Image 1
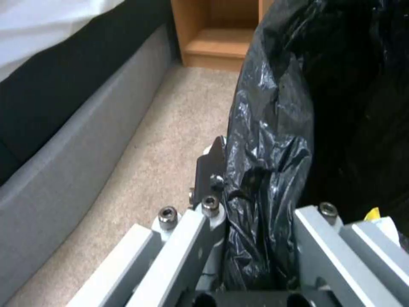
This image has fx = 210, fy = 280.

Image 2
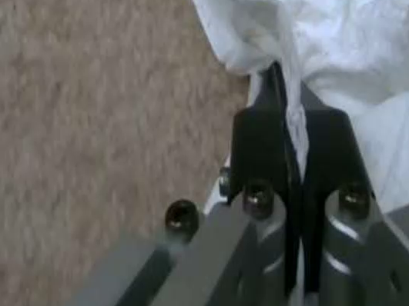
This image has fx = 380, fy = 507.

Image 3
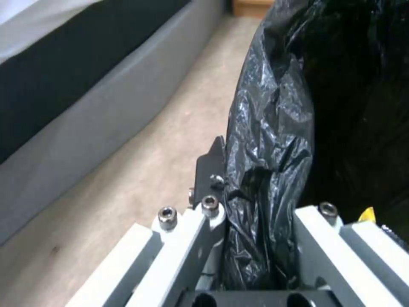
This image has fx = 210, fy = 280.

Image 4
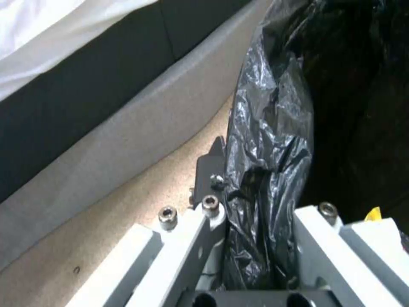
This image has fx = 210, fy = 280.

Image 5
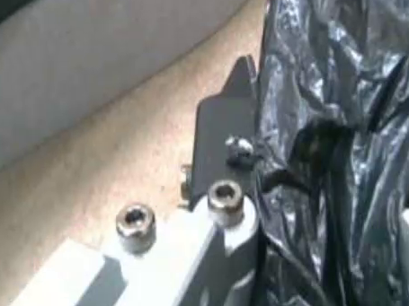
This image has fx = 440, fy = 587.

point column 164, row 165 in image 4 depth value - 0.610 metres
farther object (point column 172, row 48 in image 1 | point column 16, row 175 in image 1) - Point column 172, row 48 in image 1
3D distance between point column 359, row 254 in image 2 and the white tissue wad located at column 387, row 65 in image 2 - 0.060 metres
